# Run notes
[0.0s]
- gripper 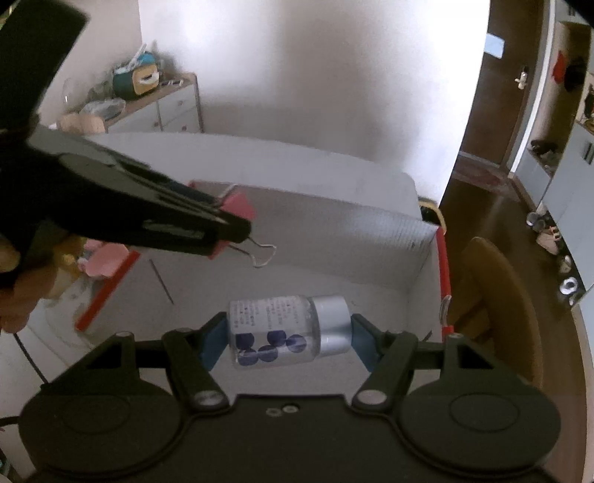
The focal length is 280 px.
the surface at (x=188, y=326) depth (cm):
28.0
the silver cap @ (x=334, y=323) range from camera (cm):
12.6
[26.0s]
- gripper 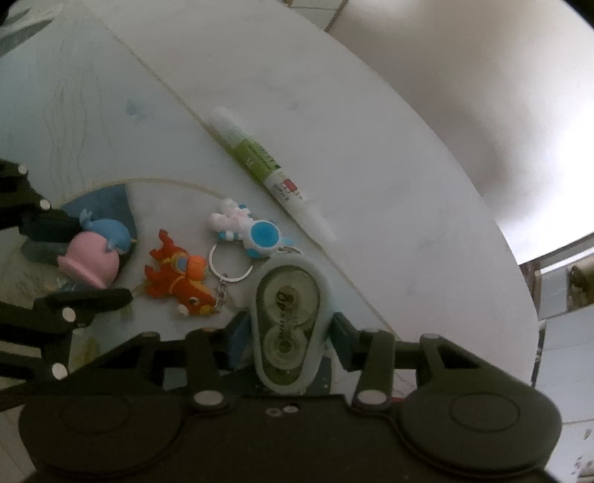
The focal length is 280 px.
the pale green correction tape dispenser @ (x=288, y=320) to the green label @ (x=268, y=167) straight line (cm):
11.9
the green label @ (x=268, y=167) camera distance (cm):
19.9
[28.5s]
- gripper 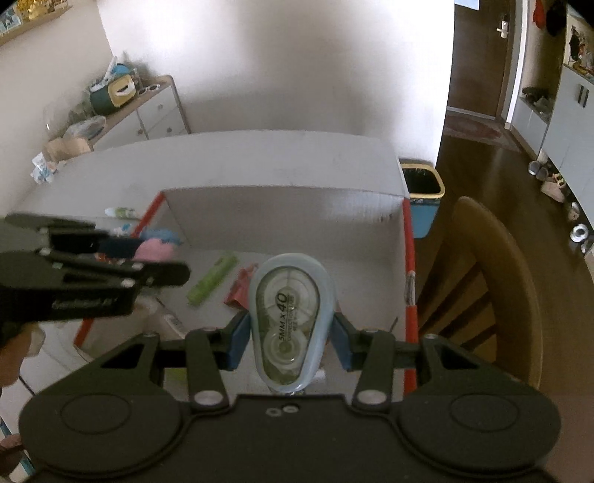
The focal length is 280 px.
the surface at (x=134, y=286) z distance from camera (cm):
13.4
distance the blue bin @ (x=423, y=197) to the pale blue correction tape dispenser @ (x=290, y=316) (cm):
106.0
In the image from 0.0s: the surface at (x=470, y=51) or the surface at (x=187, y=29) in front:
surface at (x=470, y=51)
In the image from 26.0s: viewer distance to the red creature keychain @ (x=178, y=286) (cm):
15.0
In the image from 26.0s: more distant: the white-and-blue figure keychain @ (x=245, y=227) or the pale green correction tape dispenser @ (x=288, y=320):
white-and-blue figure keychain
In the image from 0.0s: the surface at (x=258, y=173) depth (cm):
49.5
